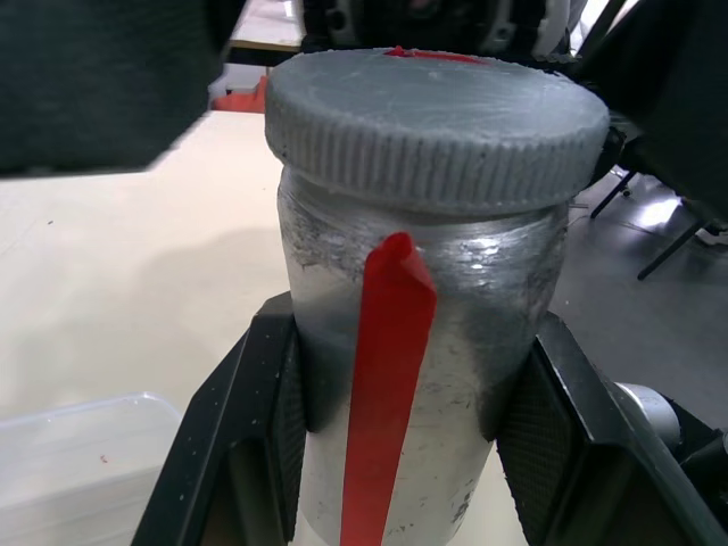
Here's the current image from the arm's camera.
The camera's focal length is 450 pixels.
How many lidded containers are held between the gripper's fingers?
Just one
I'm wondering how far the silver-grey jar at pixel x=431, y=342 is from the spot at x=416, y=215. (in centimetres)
~2cm
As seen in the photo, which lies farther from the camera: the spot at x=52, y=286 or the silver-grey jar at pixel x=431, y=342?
The spot at x=52, y=286
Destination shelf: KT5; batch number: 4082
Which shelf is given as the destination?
Shelf KT5
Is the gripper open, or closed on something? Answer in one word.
Closed
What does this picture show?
A gripper with black fingers holds a silver-grey jar with a ridged lid and a strip of red tape above a pale tabletop, with a clear plastic container at the lower left.
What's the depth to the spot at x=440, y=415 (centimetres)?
~7cm
